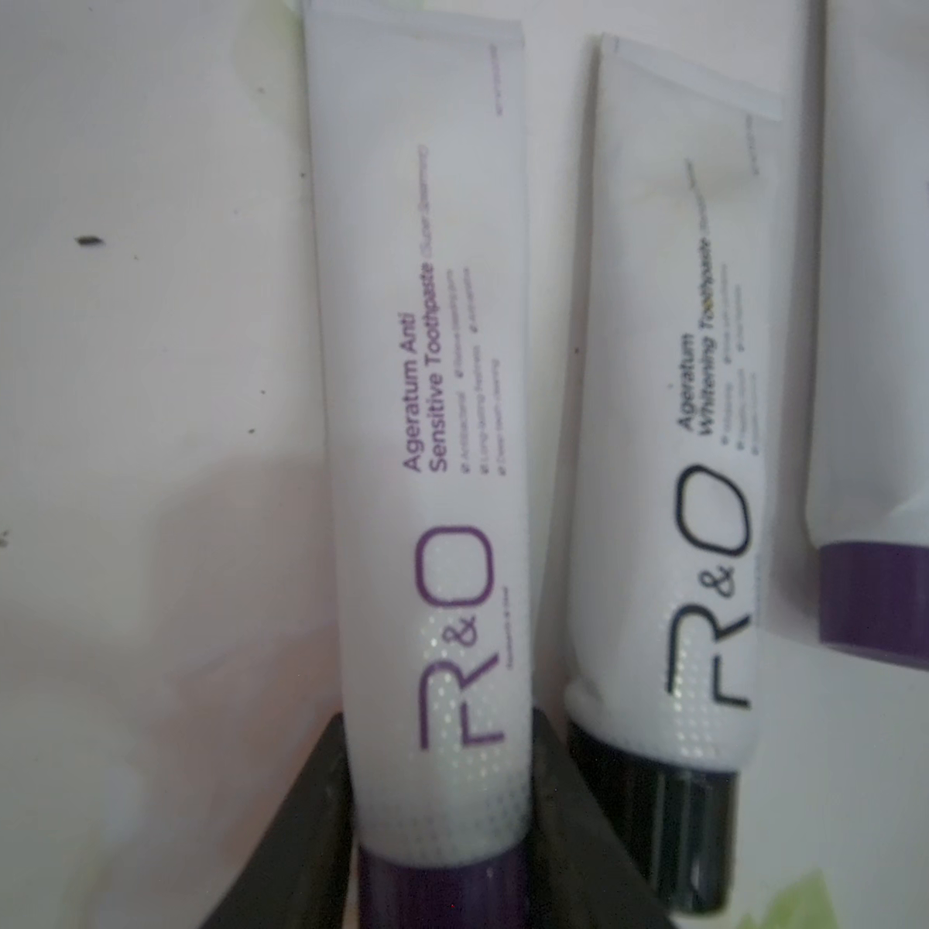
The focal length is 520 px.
(1) If I want to set a napkin beside the white black-capped tube at x=673, y=523 on the side facing the white purple-capped toothpaste tube at x=423, y=361, which side of the white black-capped tube at x=673, y=523 is that in the image, right or left?
Solution: left
(2) If the white black-capped tube at x=673, y=523 were nudged slightly rightward in the image, would it get farther sideways from the white purple-capped toothpaste tube at x=423, y=361?
Solution: yes
